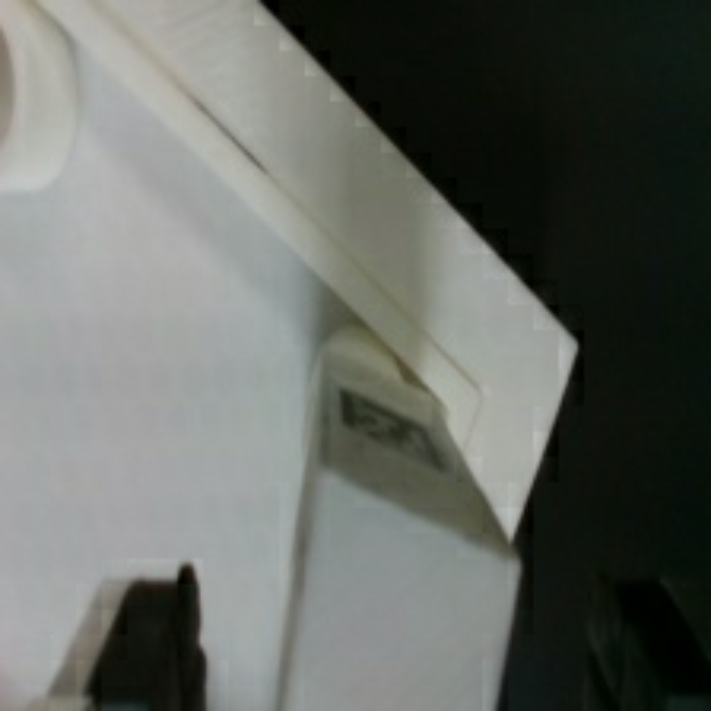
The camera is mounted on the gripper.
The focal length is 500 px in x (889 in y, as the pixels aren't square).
The distance between the lens and the surface at (30, 42) is 13.0 cm.
Measured point to point, the surface at (277, 46) and the surface at (506, 198) are 8.0 cm apart.
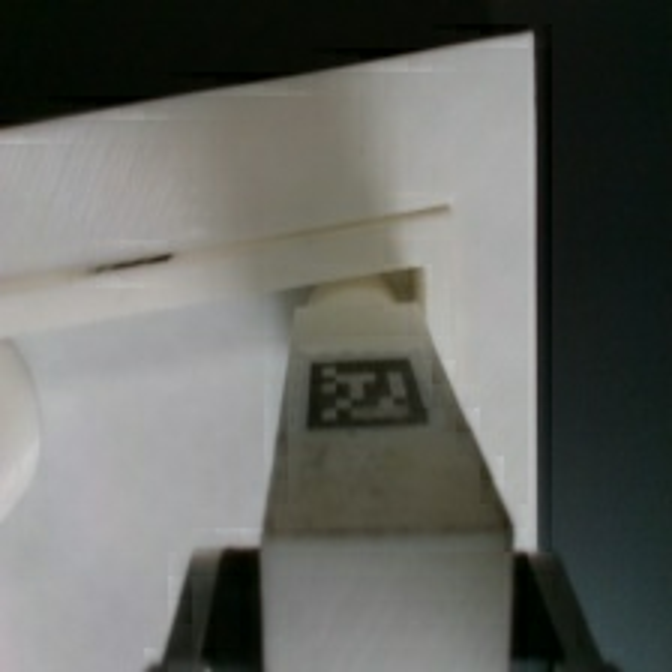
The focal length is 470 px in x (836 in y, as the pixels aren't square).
The distance between the lens and the surface at (40, 511) is 15.0 cm.
Measured point to point, the surface at (37, 373) and the surface at (346, 292) are 9.6 cm apart.
